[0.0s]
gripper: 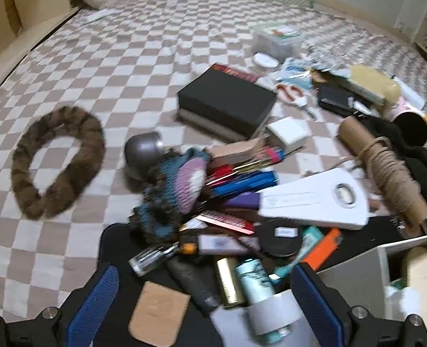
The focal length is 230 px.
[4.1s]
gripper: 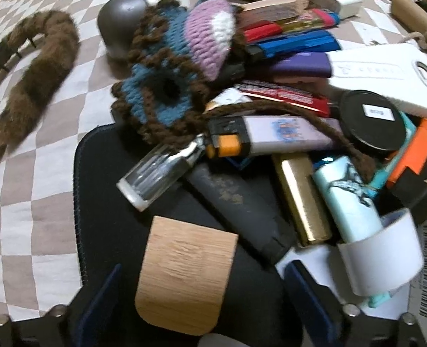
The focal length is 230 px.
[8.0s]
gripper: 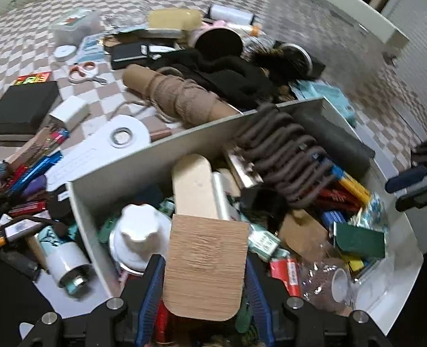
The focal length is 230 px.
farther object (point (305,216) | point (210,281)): Point (305,216).
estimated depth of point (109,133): 26 cm.
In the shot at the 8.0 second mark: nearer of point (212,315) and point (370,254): Point (212,315).
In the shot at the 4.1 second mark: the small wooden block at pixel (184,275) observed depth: 9 cm.
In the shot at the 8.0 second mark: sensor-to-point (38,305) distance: 15 cm.
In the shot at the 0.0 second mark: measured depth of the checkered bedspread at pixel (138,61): 39 cm.
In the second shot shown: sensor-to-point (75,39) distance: 13 cm.
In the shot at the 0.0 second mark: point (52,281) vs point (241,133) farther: Point (241,133).
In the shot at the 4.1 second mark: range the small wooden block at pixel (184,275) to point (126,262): 3 cm.
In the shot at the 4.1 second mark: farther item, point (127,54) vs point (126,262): Point (127,54).
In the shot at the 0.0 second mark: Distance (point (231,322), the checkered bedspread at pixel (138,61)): 44 cm.
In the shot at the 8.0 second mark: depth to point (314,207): 19 cm.
